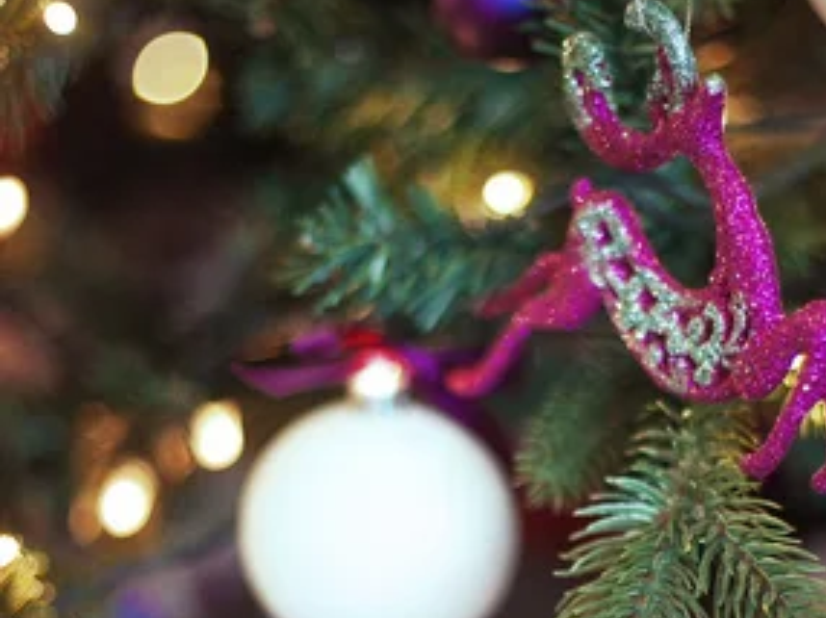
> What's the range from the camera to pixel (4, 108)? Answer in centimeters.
72.3 cm
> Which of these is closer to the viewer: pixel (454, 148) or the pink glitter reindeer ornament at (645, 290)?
The pink glitter reindeer ornament at (645, 290)
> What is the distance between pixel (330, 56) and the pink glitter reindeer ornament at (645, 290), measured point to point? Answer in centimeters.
19.7 cm
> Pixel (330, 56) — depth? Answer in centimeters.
78.6 cm
